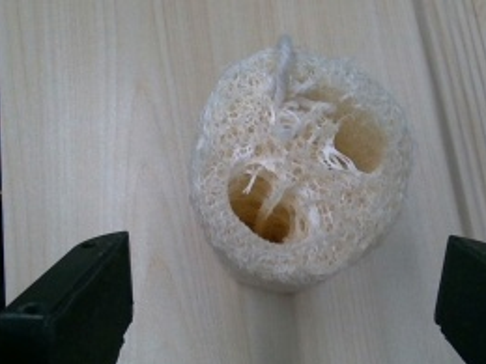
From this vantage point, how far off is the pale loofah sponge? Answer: Roughly 10.6 centimeters
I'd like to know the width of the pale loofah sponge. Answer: Roughly 5.6 centimeters
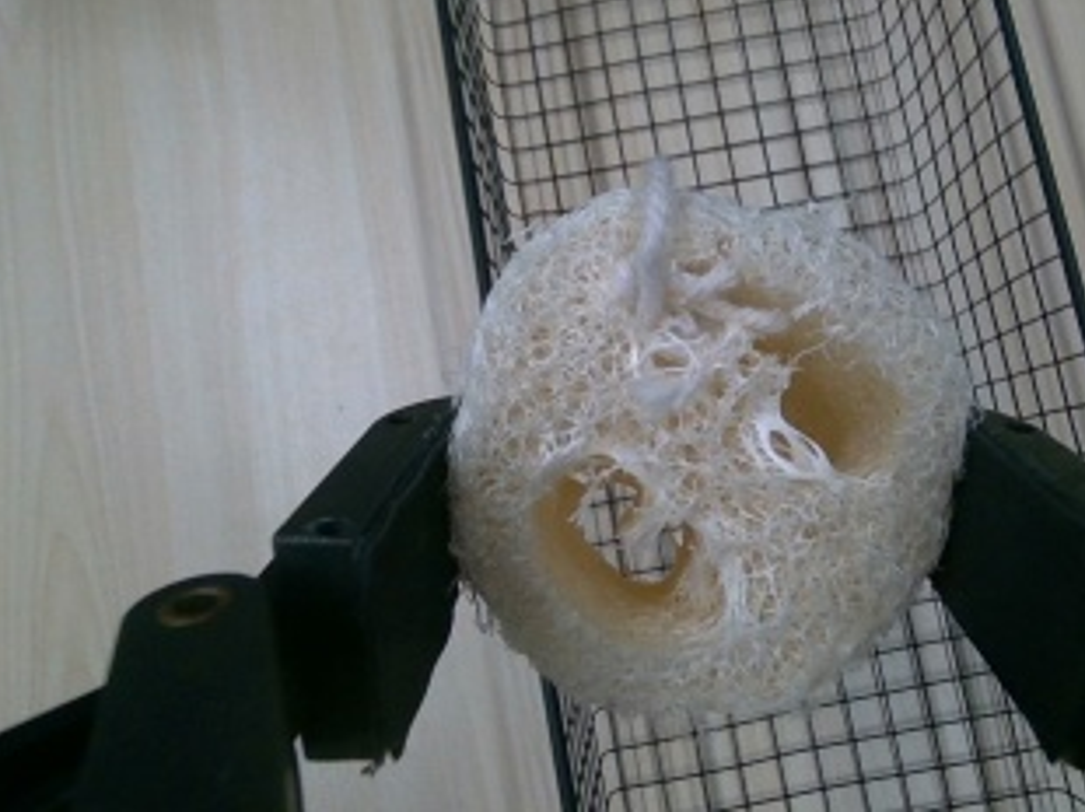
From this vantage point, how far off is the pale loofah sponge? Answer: Roughly 7.0 centimeters
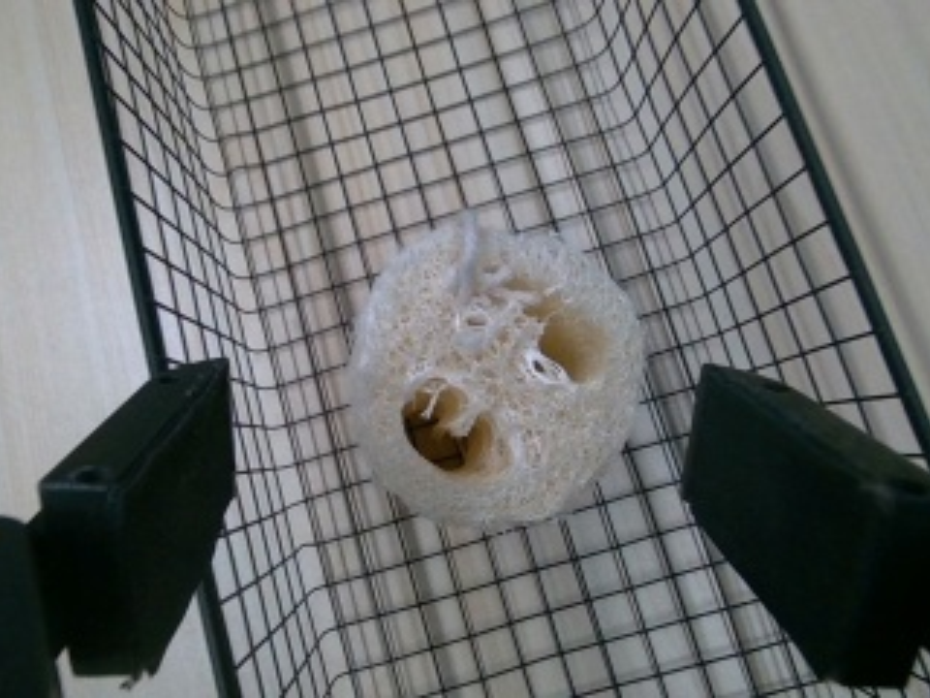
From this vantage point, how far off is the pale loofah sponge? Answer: Roughly 12.5 centimeters
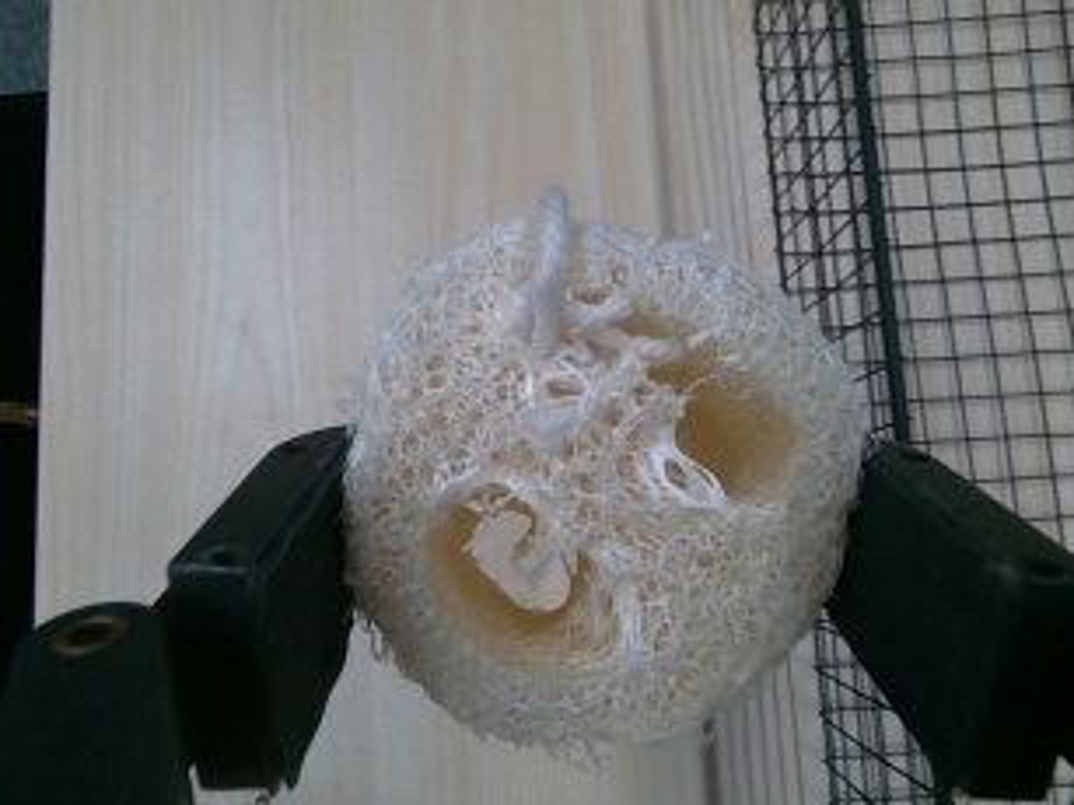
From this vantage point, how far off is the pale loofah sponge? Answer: Roughly 7.0 centimeters
